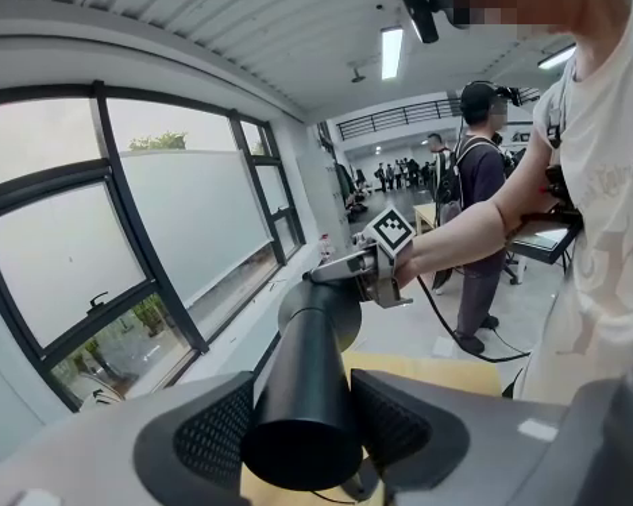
Operator: Depth to the spot at pixel 331,201, please. Report lengths in m. Tell me briefly.
Robot: 3.32 metres, roughly.
Operator: Looking at this photo, what's the depth of the spot at pixel 379,346? Report lengths in m. Tell me briefly.
Robot: 1.66 metres from the camera.
Operator: What depth does the camera see the spot at pixel 301,172 at? Report lengths in m. Answer in a sentence.
Robot: It's about 3.27 metres away.
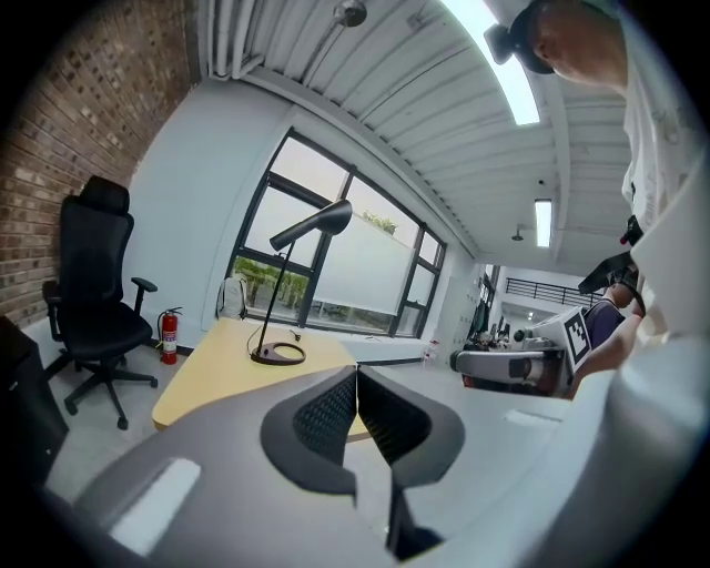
Operator: Depth to the spot at pixel 468,292, please. Report lengths in m. Tell me briefly.
Robot: 2.94 metres, roughly.
Operator: Looking at this photo, what's the depth of the spot at pixel 488,288? Report lengths in m. Tell me briefly.
Robot: 4.60 metres from the camera.
Operator: What depth does the camera see the spot at pixel 440,195 at? Report lengths in m. Answer in a sentence.
Robot: It's about 2.42 metres away.
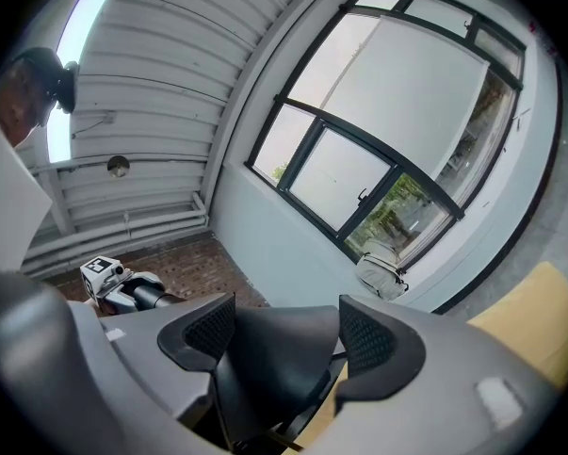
Operator: Depth to the spot at pixel 323,173, please. Report lengths in m. Tell me briefly.
Robot: 1.30 metres, roughly.
Operator: Looking at this photo, what's the depth of the spot at pixel 175,280? Report lengths in m. Tell me briefly.
Robot: 1.35 metres from the camera.
Operator: What depth does the camera see the spot at pixel 208,156 at? Report lengths in m. Answer in a sentence.
Robot: It's about 1.64 metres away.
